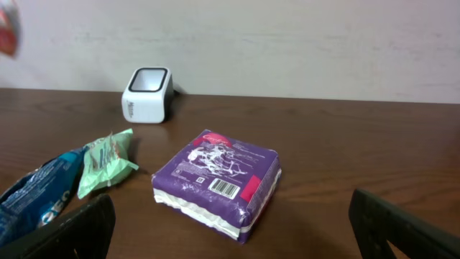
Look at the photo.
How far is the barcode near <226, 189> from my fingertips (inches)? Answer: 6.2
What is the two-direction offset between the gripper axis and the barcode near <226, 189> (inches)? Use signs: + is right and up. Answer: [-0.1, -3.6]
